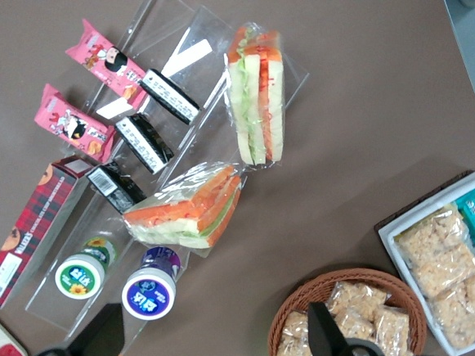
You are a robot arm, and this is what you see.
Query: please estimate depth for the long red tartan biscuit box
1) 42.0 centimetres
2) 76.0 centimetres
Result: 1
Query: What's the sandwich at column 255, row 65's width?
1) 5.0 centimetres
2) 2.5 centimetres
3) 1.8 centimetres
4) 3.5 centimetres
Result: 1
Query: how long the sandwich at column 255, row 65 is?
1) 27.8 centimetres
2) 52.5 centimetres
3) 7.8 centimetres
4) 14.7 centimetres
Result: 4
Query: Tell me the distance between the camera and the sandwich at column 255, row 65.
1) 26.4 centimetres
2) 14.1 centimetres
Result: 1
